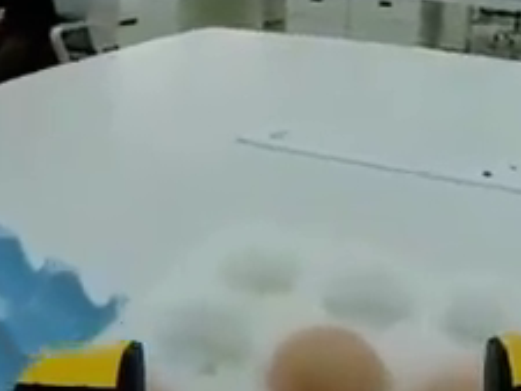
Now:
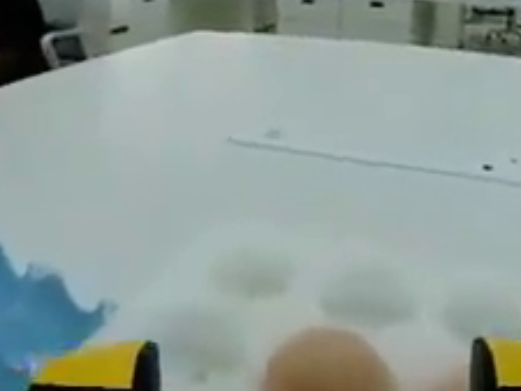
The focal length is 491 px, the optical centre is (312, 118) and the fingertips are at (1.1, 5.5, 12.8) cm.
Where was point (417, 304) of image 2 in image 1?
[416, 305]
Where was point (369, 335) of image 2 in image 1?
[367, 334]
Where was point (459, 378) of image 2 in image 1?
[459, 376]
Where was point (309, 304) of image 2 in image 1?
[312, 303]
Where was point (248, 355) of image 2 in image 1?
[255, 349]
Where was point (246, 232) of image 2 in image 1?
[253, 233]
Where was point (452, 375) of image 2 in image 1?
[446, 374]
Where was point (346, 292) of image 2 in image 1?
[347, 292]
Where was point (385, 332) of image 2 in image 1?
[384, 331]
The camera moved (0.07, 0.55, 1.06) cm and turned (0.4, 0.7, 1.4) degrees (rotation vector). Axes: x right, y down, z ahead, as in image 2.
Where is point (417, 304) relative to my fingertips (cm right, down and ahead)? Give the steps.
In image 1: (416, 305)
Lens distortion: too large to triangulate
Depth ~ 19.4 cm
Right of the camera ~ 4.4 cm
Down from the camera ~ 7.9 cm
From the fingertips = (right, down, depth) - fingertips = (4.4, 7.9, 19.4) - (1.1, 5.5, 12.8) = (3.3, 2.4, 6.6) cm
Is that point where the fingertips would close? no
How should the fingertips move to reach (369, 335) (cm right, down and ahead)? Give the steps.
In image 1: (367, 334)
Lens distortion: too large to triangulate
Depth ~ 17.4 cm
Right of the camera ~ 2.2 cm
Down from the camera ~ 8.3 cm
From the fingertips = (right, down, depth) - fingertips = (2.2, 8.3, 17.4) - (1.1, 5.5, 12.8) = (1.1, 2.8, 4.6) cm
Is that point where the fingertips would close? no
